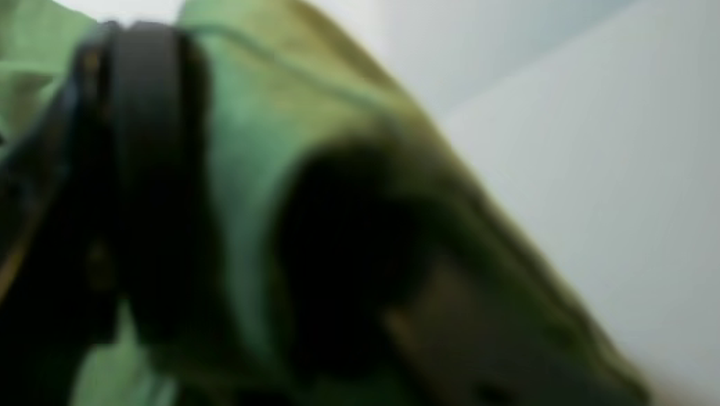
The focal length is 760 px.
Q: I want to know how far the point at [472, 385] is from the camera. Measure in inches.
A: about 2.6 in
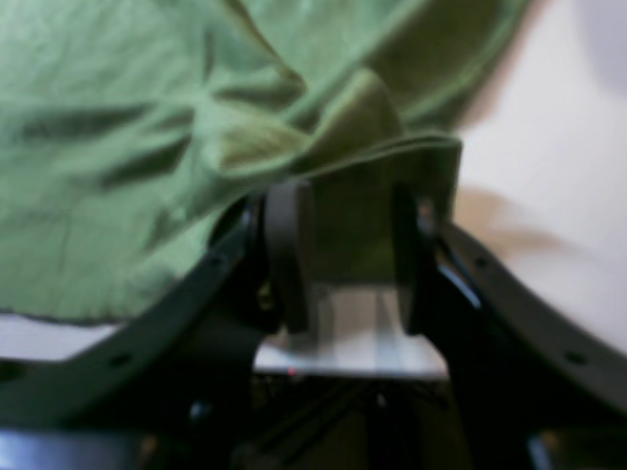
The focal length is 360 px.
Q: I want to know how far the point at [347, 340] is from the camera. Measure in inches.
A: about 5.6 in
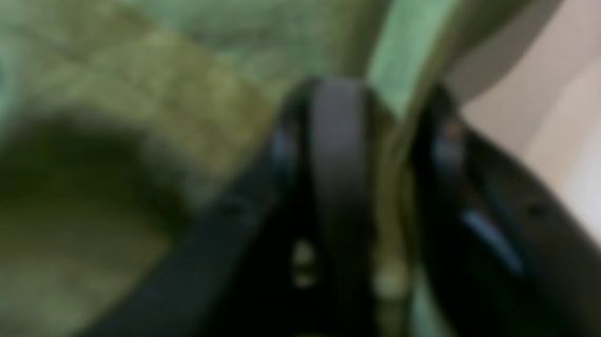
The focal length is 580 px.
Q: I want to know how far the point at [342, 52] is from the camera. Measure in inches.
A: about 4.3 in
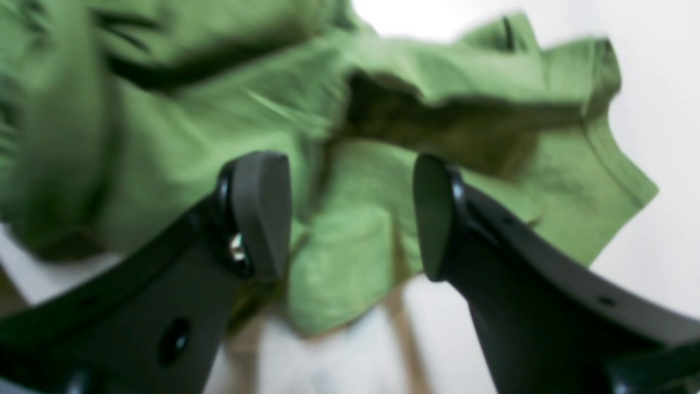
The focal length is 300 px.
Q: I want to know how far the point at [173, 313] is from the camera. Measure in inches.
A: about 2.5 in
